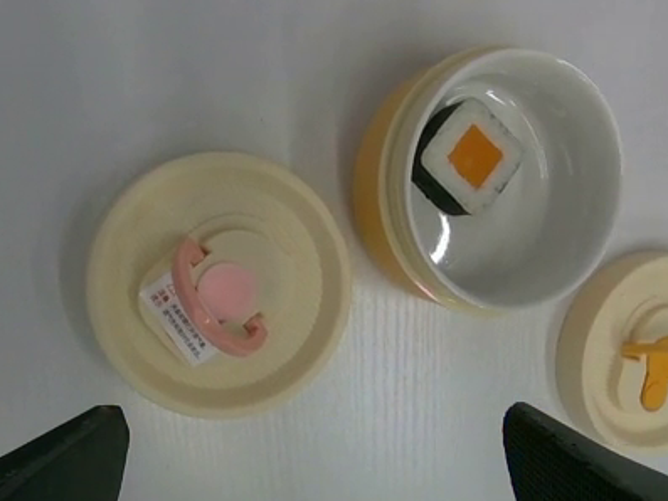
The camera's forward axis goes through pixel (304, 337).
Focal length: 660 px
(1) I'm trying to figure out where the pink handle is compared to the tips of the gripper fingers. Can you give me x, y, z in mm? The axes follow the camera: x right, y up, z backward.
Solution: [-48, 53, -118]
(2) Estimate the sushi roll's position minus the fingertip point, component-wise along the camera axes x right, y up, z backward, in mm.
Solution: [70, 96, -137]
